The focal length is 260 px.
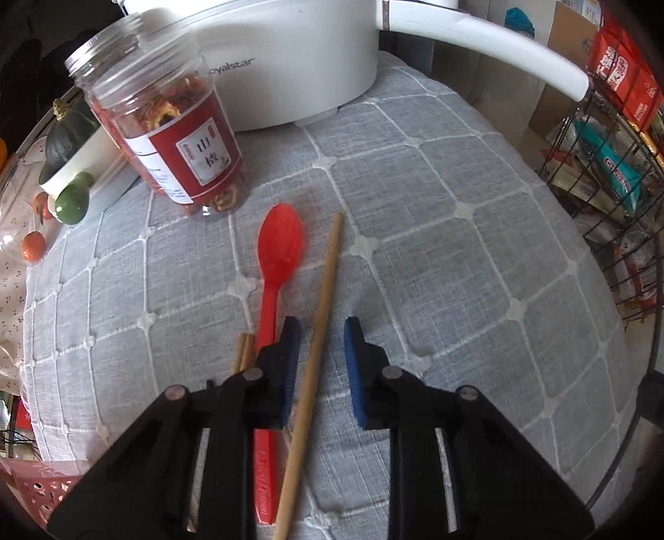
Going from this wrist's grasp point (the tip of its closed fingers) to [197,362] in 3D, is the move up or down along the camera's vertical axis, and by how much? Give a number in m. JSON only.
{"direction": "down", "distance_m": 0.021}

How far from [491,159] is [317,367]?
197mm

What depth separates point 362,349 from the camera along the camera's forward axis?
94 millimetres

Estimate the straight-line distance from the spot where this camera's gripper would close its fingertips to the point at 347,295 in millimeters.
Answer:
22

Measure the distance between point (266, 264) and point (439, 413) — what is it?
11.1cm

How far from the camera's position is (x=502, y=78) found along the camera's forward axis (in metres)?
0.57

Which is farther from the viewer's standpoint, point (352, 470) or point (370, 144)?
point (370, 144)

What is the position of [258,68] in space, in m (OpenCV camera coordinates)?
(-0.041, -0.126, 0.129)

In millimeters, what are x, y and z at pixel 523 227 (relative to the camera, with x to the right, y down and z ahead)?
(139, -23, 133)

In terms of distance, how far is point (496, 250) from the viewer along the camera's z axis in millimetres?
131

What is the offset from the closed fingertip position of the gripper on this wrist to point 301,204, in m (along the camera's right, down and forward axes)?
(-0.012, -0.071, 0.028)

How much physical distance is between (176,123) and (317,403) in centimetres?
14.9

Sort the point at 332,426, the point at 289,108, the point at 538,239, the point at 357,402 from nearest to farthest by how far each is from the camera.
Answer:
the point at 357,402
the point at 332,426
the point at 538,239
the point at 289,108

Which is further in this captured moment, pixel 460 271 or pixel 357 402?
pixel 460 271

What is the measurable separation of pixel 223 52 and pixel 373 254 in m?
0.16

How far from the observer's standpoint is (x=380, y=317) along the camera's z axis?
0.12 m

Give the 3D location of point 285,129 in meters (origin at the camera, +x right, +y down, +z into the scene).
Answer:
(-0.029, -0.108, 0.190)

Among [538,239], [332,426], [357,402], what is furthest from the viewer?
[538,239]

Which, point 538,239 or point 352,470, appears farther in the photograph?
point 538,239

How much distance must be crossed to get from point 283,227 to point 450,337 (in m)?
0.11

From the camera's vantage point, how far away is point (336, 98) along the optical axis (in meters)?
0.18

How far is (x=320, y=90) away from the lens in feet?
0.53

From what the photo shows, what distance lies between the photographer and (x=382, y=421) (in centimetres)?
6.5

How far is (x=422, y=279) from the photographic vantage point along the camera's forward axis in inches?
5.14

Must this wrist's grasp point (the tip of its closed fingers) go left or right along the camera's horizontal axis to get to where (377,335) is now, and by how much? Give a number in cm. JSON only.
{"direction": "right", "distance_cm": 2.8}

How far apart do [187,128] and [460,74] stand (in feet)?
2.31

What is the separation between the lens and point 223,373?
0.12m
